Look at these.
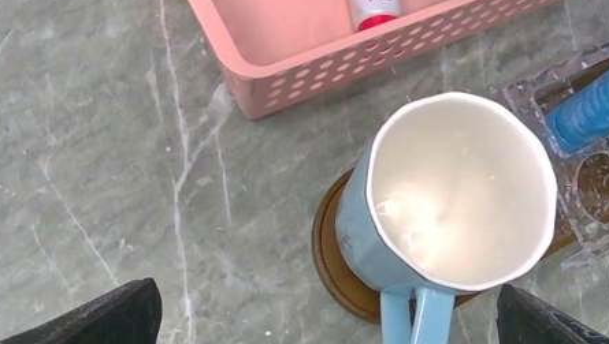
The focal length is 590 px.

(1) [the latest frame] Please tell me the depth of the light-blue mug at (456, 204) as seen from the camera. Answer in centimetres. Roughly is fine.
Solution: approx. 31 cm
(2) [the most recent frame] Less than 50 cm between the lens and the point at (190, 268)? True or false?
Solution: true
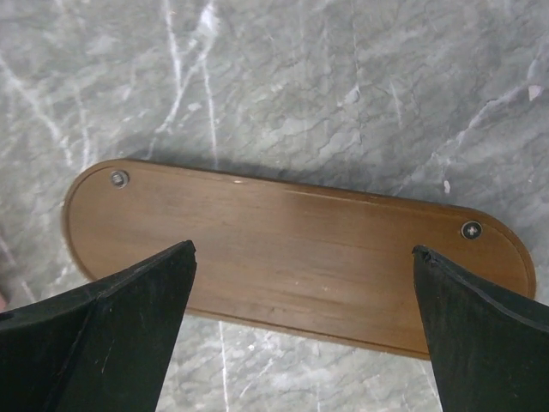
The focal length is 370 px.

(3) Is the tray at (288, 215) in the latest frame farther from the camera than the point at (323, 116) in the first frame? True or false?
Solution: false
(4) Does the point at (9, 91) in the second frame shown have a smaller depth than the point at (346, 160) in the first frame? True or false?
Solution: true
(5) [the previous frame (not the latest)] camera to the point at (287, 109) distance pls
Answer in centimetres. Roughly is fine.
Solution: approx. 38 cm
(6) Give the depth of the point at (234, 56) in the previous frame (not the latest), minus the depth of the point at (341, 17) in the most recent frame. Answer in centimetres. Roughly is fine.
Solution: 7 cm
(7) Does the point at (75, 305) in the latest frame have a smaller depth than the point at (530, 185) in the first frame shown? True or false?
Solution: true
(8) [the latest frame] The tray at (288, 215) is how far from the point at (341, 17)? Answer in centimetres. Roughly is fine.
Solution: approx. 13 cm
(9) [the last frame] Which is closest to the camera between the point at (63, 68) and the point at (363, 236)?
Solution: the point at (363, 236)
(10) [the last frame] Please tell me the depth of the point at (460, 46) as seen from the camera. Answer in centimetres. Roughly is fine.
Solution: approx. 21 cm
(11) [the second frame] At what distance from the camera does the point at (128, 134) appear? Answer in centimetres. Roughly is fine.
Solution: approx. 28 cm
